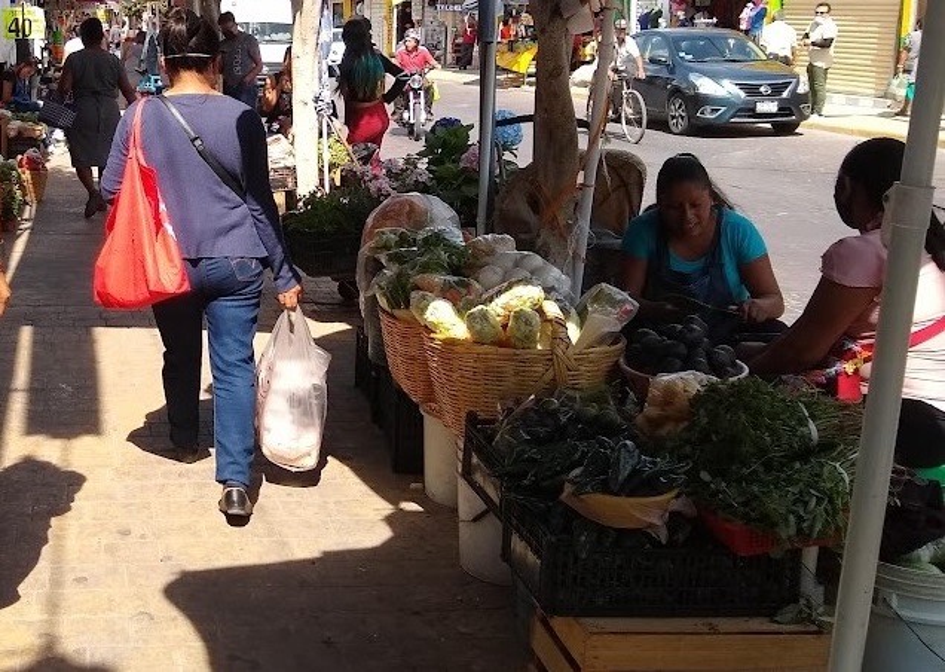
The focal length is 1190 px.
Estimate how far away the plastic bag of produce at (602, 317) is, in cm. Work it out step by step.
Edge pixels: (598, 283), (598, 344)
Physical size ≈ 21.3 cm
Apparent size = 344 − 283 = 61 px
Depth = focal length × physical size ÷ apparent size = 1190 × 21.3 ÷ 61 = 415.5 cm
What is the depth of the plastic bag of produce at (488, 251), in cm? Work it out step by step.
Edge pixels: (468, 258), (514, 240)
Physical size ≈ 19.6 cm
Apparent size = √((514 − 468)² + (258 − 240)²) = 49 px
Depth = focal length × physical size ÷ apparent size = 1190 × 19.6 ÷ 49 = 476.0 cm
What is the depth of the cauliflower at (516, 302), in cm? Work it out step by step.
Edge pixels: (489, 308), (540, 286)
Physical size ≈ 19.0 cm
Apparent size = √((540 − 489)² + (308 − 286)²) = 56 px
Depth = focal length × physical size ÷ apparent size = 1190 × 19.0 ÷ 56 = 403.8 cm
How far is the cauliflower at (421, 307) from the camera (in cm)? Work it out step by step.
Edge pixels: (433, 293), (418, 322)
Physical size ≈ 11.3 cm
Apparent size = √((433 − 418)² + (322 − 293)²) = 33 px
Depth = focal length × physical size ÷ apparent size = 1190 × 11.3 ÷ 33 = 407.5 cm
